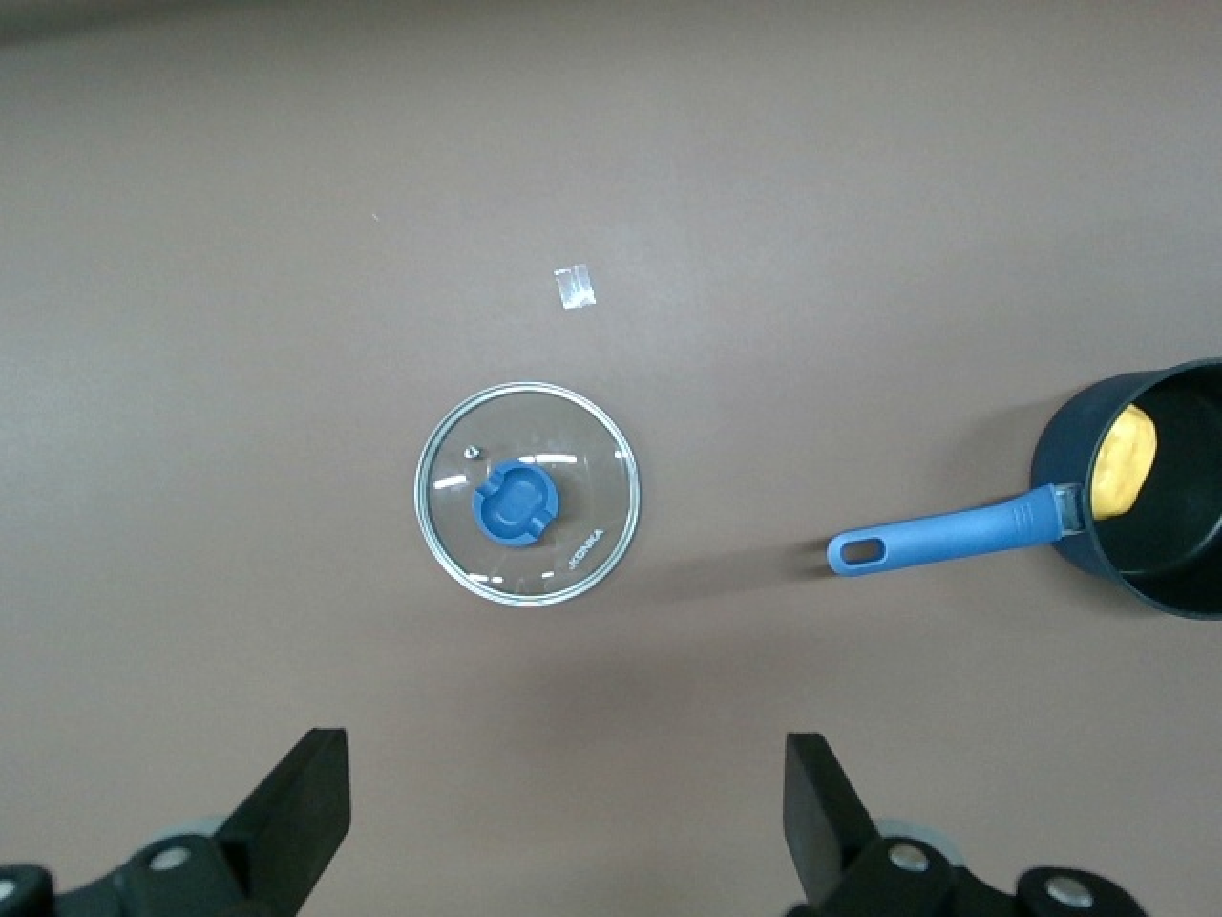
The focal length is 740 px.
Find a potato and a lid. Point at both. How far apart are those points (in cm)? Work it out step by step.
Potato: pixel (1131, 444), depth ≈ 50.0 cm
Lid: pixel (527, 486), depth ≈ 52.9 cm
Difference across the image ≈ 41.5 cm
Depth difference = 52.9 - 50.0 = 2.9 cm
Total distance = √(difference across the image² + depth difference²) = √(41.5² + 2.9²) = 41.6 cm
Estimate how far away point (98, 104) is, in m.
0.548
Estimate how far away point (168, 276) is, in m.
0.557
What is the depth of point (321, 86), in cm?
54.2
